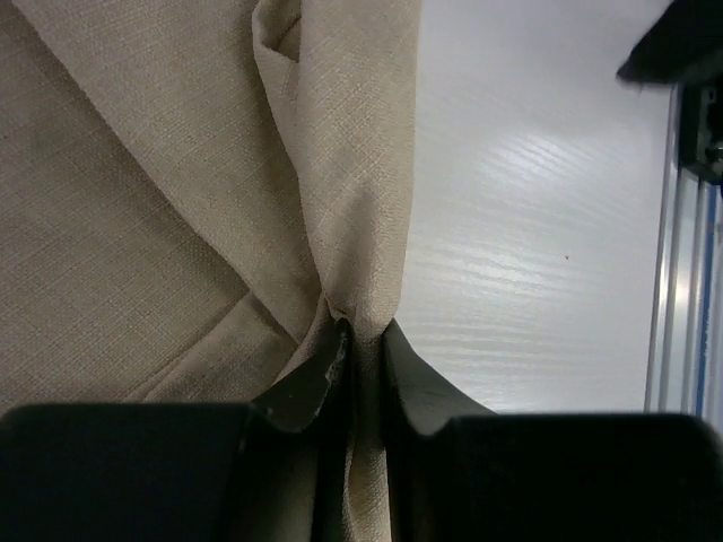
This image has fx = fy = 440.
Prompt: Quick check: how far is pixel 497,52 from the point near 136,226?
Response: Roughly 0.169 metres in a straight line.

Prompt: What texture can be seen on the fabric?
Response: It has a fine woven texture of small crisscrossing threads.

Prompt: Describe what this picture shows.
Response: A black gripper is pinching a fold of beige woven cloth above a pale, smooth surface, with a metal rail along the right side.

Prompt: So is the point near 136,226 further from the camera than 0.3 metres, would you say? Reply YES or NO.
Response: NO.

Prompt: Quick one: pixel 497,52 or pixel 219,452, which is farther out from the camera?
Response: It would be pixel 497,52.

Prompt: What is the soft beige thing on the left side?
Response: A piece of cloth

